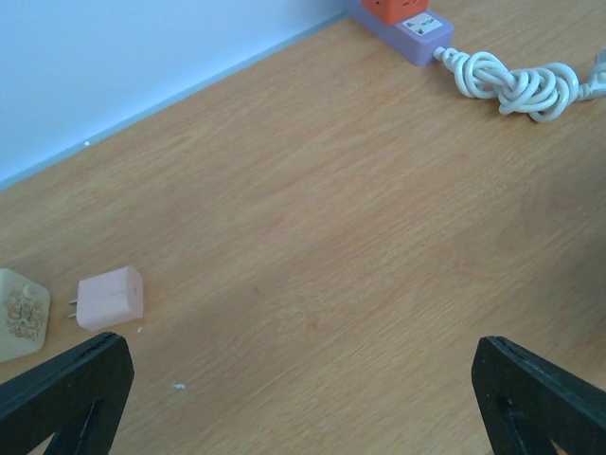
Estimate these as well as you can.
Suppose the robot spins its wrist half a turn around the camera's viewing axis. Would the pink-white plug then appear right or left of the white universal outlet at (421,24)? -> Right.
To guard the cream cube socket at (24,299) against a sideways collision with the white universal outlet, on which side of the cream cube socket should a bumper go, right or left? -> Right.
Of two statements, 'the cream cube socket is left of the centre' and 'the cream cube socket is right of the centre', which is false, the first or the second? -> The second.
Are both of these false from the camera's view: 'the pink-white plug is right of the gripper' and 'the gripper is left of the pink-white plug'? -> Yes.
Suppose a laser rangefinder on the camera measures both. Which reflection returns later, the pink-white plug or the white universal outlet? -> The white universal outlet.
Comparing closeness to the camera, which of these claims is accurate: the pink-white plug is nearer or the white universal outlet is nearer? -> The pink-white plug is nearer.
